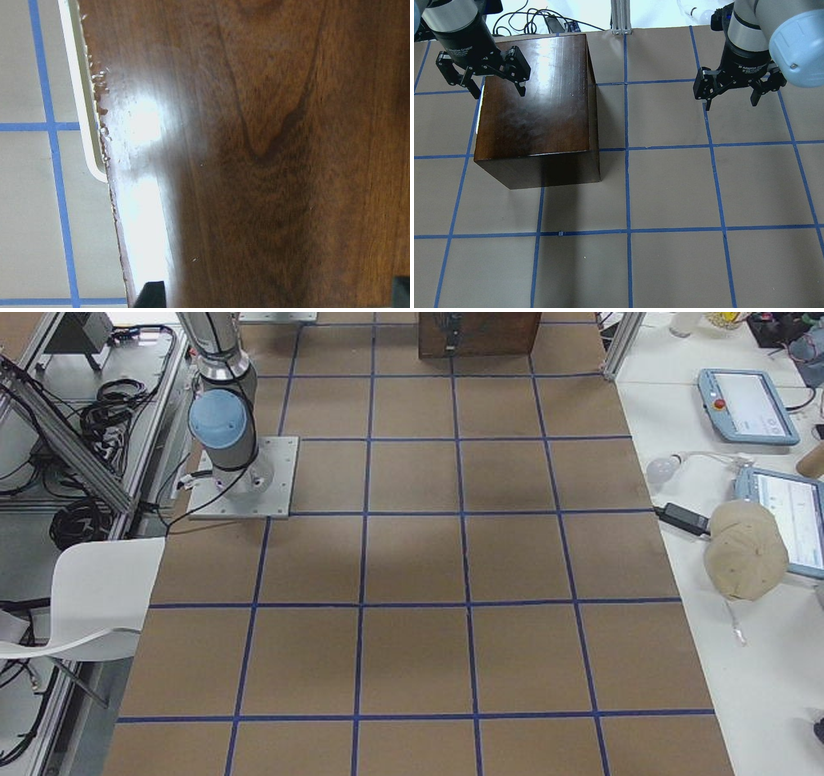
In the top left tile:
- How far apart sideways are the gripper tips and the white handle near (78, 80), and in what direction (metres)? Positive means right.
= -0.142
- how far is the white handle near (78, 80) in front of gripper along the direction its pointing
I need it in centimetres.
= 13.2
